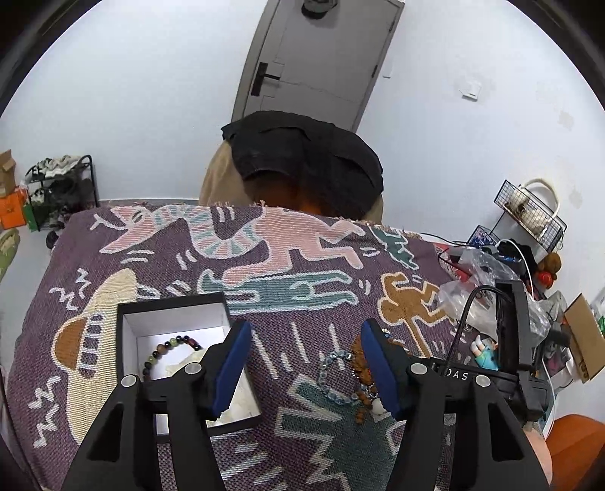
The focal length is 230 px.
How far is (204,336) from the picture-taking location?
0.217 meters

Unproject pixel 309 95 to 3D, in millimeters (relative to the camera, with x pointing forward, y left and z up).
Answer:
(1247, -36, 1100)

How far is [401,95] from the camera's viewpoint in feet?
3.442

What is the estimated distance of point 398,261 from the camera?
432 millimetres

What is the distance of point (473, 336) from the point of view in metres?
0.336

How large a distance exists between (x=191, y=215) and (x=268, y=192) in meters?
0.284

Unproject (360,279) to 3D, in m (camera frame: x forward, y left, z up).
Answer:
(0.365, -0.090, -0.027)

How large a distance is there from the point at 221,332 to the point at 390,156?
4.436ft

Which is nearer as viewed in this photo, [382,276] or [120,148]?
[382,276]

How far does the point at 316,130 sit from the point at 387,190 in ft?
2.713

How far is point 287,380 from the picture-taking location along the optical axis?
0.701 feet

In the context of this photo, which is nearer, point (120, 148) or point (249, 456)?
point (249, 456)

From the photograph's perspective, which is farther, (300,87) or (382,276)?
(300,87)

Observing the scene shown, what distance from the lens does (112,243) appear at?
0.858 feet

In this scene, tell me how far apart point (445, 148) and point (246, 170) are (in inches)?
36.83

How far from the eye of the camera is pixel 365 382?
0.217m

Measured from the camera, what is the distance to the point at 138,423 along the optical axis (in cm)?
4.7

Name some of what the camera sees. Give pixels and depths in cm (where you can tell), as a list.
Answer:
- cardboard box (582, 336)
- light blue bead bracelet (331, 378)
- patterned woven cloth (303, 264): 35.2 cm
- wire rack (529, 212)
- shoe rack (61, 189)
- black box (129, 310): 16.0 cm
